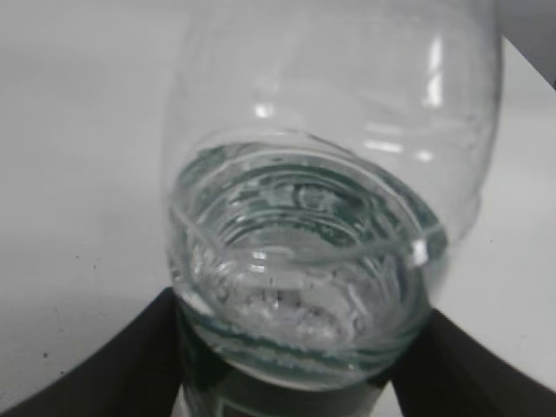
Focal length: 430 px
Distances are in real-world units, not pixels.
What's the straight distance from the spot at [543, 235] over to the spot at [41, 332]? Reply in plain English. The actual distance between the spot at [543, 235] and the spot at [41, 332] is close to 0.245 meters.
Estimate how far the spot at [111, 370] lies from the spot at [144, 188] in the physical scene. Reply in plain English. The Euclidean distance from the spot at [144, 188] to the spot at [111, 370] measures 0.157 meters.
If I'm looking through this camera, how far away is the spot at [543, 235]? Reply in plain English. The spot at [543, 235] has a depth from the camera of 0.234 meters.
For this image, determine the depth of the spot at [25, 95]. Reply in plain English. Seen from the camera, the spot at [25, 95] lies at a depth of 0.281 meters.
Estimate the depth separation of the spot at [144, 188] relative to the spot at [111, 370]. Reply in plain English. The camera's distance to the spot at [144, 188] is greater than its distance to the spot at [111, 370] by 0.148 meters.
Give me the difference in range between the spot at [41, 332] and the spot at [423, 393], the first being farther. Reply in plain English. Relative to the spot at [423, 393], the spot at [41, 332] is further back by 0.067 meters.
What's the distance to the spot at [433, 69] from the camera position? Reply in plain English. In camera coordinates, the spot at [433, 69] has a depth of 0.390 meters.
